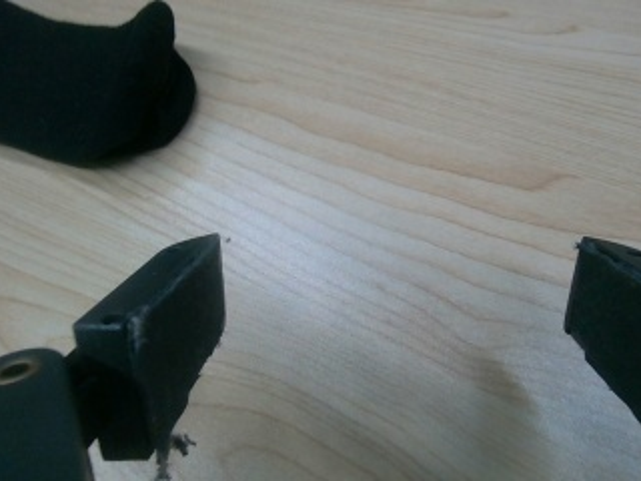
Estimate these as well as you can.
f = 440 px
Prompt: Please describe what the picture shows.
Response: Two dark gripper fingers are held apart over a light wood-grain surface, with a black sock-like cloth item at the top left.

Prompt: The sock seen at (51,83) is how far from pixel (597,173), in mm?
Response: ~232 mm

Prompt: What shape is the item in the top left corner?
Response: It is long and soft-looking, with a rounded end and a small bump sticking up.

Prompt: i need the depth for pixel (489,433)
Give it in mm.
Response: ~109 mm

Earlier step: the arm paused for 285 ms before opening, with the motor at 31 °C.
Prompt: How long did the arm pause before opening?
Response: 285 ms

Prompt: Camera-to-pixel (597,173) range, in mm?
Response: ~149 mm

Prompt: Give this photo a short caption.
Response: Black sock near an open gripper

Prompt: Which object lies further away from the lens, pixel (105,409) or the sock seen at (51,83)?
Response: the sock seen at (51,83)

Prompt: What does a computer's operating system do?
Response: It manages the computer's hardware and lets other programs run.

